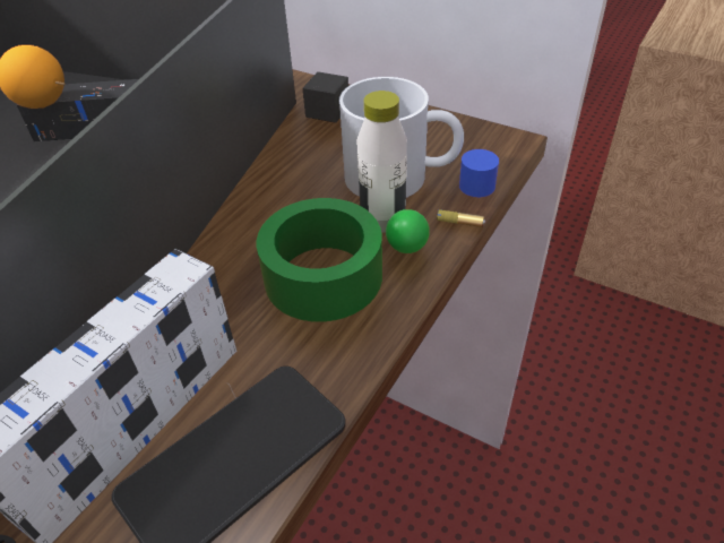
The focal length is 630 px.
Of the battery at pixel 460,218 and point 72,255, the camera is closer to point 72,255.
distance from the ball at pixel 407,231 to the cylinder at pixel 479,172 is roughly 4.5 in
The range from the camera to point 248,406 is 18.3 in.
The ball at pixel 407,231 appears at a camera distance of 21.9 in.
